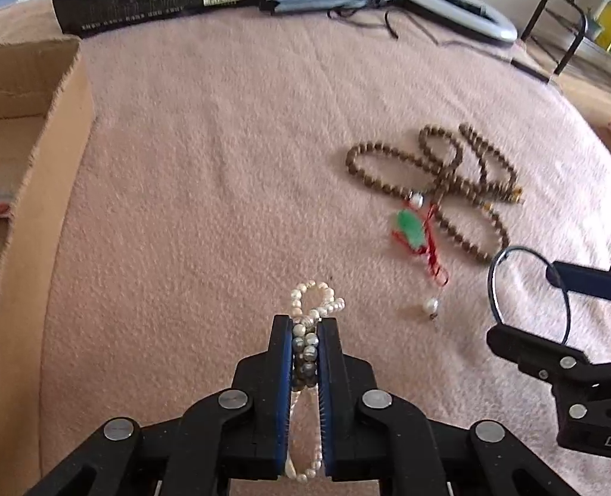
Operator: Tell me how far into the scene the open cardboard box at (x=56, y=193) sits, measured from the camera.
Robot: It's 15.7 centimetres away.
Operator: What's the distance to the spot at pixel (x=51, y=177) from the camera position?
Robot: 14.7 centimetres, roughly.
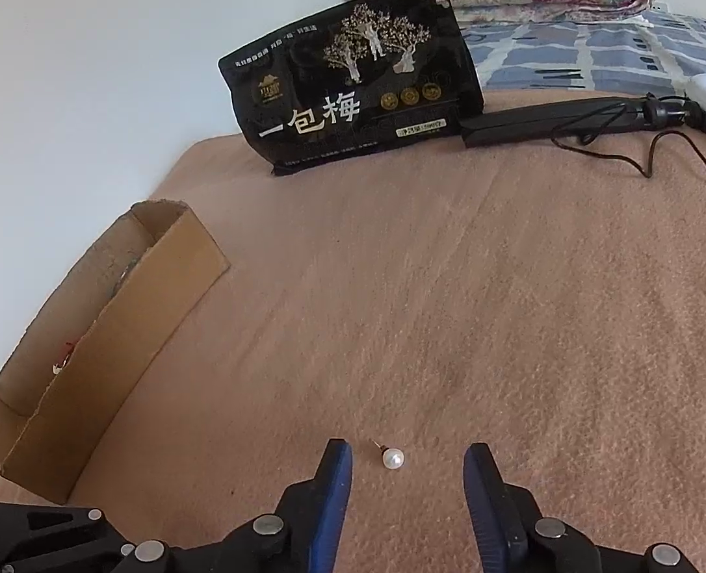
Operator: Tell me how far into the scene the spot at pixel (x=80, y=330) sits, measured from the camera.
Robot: It's 35.8 centimetres away.
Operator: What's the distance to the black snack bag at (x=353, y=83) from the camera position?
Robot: 34.1 centimetres, roughly.
